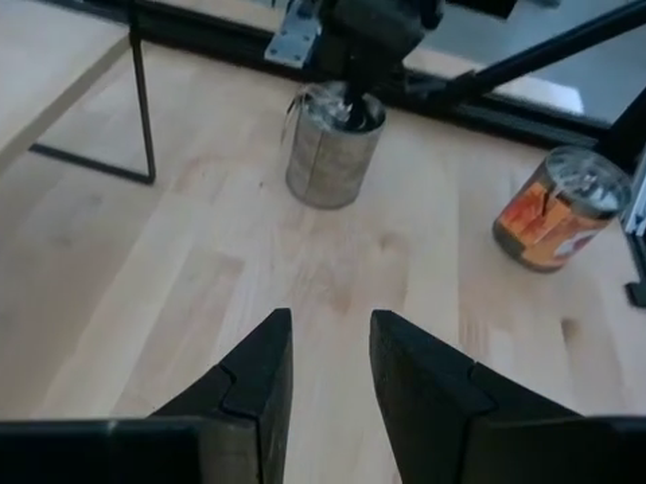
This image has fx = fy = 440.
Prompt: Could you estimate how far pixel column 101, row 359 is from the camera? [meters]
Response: 0.290 m or so.

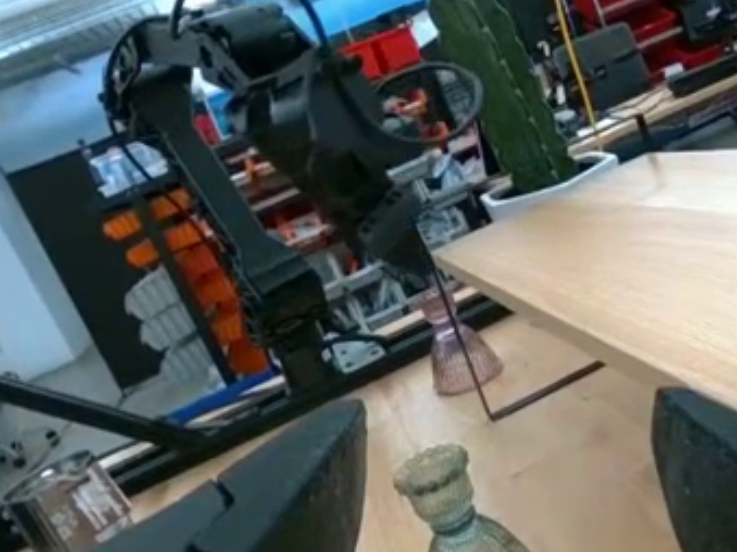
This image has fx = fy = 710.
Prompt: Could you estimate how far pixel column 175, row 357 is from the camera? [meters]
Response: 3.053 m or so.

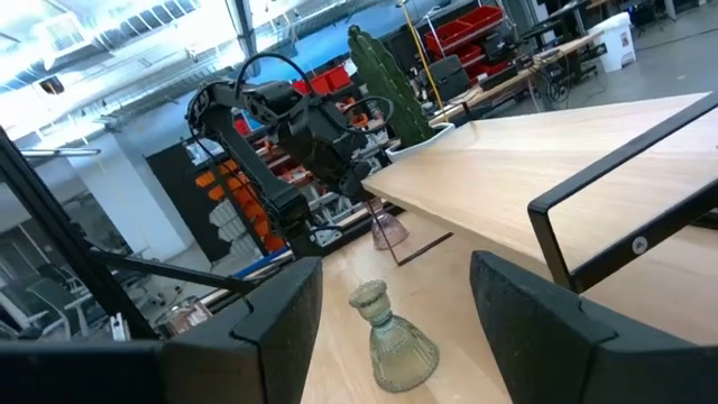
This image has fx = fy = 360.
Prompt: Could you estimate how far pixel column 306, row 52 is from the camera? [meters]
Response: 4.660 m or so.

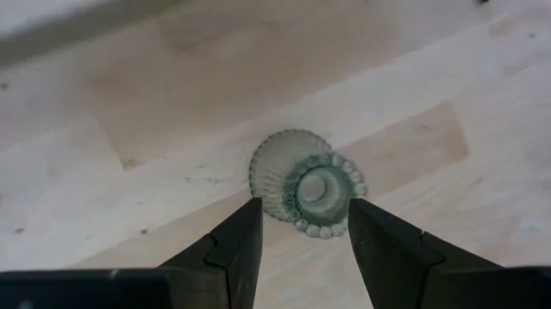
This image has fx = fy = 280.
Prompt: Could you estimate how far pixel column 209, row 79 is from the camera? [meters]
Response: 0.202 m or so.

